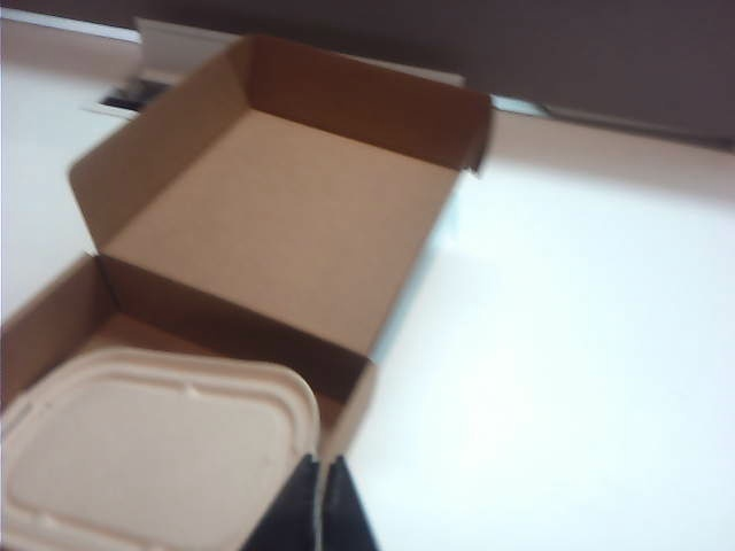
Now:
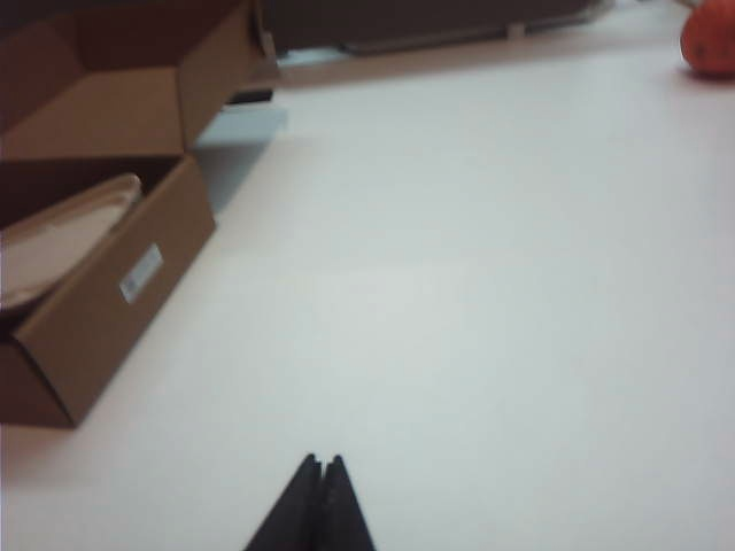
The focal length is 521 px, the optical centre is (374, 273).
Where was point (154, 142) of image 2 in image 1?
[332, 311]
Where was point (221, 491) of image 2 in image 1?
out of view
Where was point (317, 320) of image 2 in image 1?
out of view
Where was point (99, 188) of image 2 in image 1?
[261, 370]
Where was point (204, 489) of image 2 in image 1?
out of view
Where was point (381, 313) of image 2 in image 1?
out of view
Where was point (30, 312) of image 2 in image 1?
out of view
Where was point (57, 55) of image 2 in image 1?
[224, 90]
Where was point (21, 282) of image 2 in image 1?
[161, 526]
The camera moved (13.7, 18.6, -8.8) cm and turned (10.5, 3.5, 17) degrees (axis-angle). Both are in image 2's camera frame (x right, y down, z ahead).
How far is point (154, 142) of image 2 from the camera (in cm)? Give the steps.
In image 1: (332, 311)
Lens distortion: small
Corrected for the turn = (332, 311) rotated by (-10.5, -3.5, -17) degrees = (326, 425)
Shift in y = 425 - 142 = 283 px
Pixels from centre = 425 - 273 = 152 px
Depth = (focal length · move down - pixels from centre · move ahead) / shift = (521 · 18.6 - 152 · (-8.8)) / 283 = (9690.6 - (-1337.6)) / 283 = 11028.2 / 283 = 39.0 cm
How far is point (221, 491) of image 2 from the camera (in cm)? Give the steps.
In image 1: out of view, so can't triangulate
Depth by eye ≈ 23.2 cm
